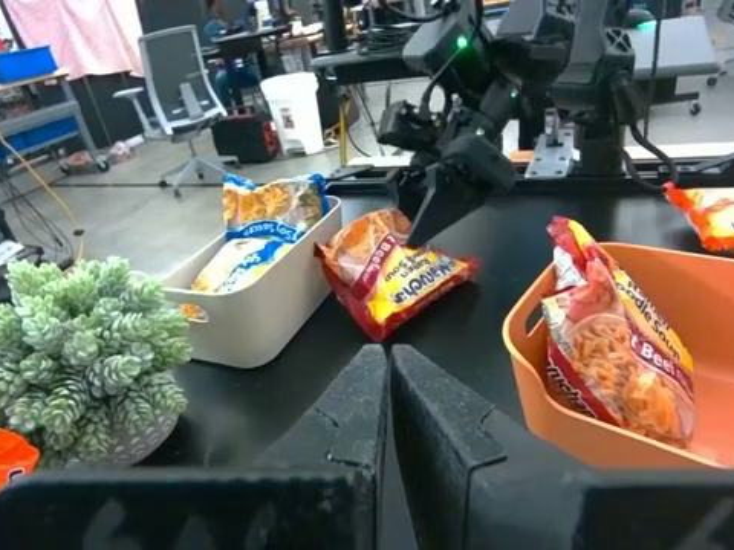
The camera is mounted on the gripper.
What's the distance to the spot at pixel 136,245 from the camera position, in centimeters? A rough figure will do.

298

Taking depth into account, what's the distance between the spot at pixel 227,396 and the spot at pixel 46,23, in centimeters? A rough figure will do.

577

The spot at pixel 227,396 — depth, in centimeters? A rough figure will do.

39

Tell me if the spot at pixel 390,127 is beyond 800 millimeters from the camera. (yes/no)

No.

